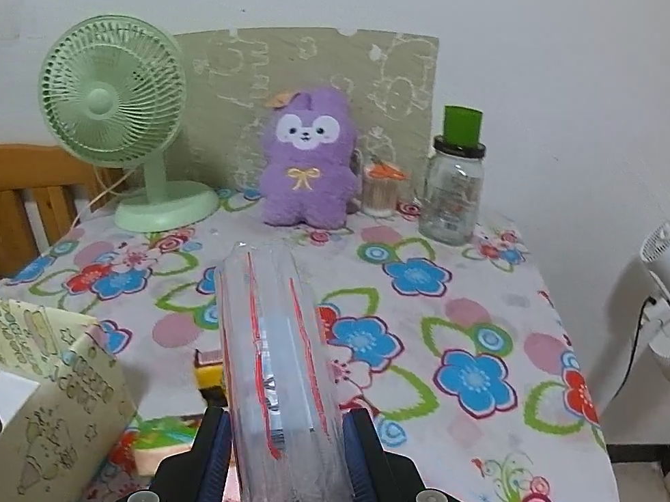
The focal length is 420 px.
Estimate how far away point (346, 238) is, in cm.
56.3
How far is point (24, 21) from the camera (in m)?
0.57
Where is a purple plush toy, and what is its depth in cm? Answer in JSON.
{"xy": [309, 141], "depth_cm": 55.4}
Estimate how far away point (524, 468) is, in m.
0.27
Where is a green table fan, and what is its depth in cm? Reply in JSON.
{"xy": [111, 91], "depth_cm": 43.1}
